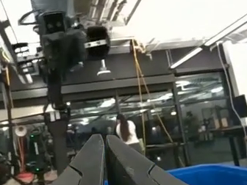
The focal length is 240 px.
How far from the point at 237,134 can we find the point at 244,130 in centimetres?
15.6

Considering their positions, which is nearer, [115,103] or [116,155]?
[116,155]

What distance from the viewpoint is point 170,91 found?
17.298 feet

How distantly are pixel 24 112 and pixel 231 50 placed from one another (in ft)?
14.446

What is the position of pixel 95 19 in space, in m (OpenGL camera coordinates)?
(-0.437, 1.127, -3.728)

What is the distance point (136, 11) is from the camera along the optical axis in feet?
12.257

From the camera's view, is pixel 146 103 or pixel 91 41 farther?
pixel 146 103

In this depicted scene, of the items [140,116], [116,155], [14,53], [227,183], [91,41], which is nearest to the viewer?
[116,155]

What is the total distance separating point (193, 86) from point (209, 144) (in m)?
1.227

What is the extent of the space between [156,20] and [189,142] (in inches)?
98.24

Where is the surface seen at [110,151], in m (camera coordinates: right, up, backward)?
(-0.005, -0.022, -0.089)

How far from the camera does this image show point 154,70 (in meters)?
5.340

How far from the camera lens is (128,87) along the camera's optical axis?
204.91 inches

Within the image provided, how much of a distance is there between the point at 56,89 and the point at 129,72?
4.614 metres

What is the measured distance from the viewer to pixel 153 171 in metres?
0.072

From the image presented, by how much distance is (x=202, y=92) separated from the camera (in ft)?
17.435

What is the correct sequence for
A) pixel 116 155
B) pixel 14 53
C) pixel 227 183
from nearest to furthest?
pixel 116 155 → pixel 14 53 → pixel 227 183

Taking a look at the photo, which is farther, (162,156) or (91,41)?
(162,156)

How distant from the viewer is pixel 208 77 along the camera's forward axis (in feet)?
17.779

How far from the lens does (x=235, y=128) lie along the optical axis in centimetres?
411.6

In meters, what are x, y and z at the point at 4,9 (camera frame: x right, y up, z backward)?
(-1.089, 0.766, -2.073)

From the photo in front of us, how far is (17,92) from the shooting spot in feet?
15.763

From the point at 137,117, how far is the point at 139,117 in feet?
0.112
